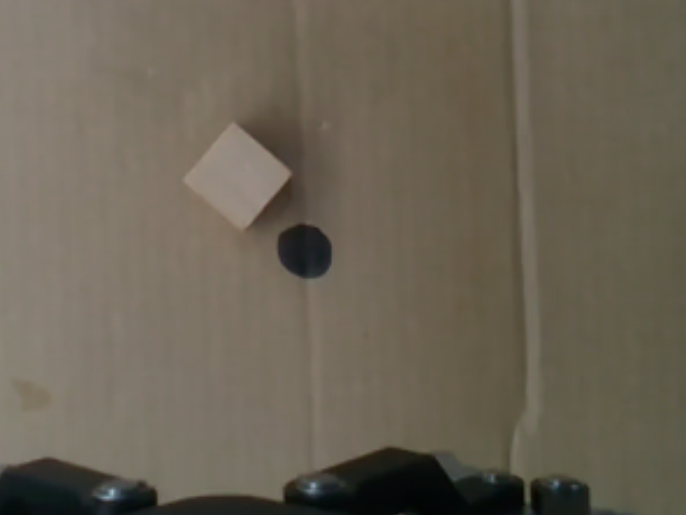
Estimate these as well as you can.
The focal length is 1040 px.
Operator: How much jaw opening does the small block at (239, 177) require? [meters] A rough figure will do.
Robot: Something like 0.03 meters.
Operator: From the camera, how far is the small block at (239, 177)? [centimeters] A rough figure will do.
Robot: Looks like 38 centimeters.
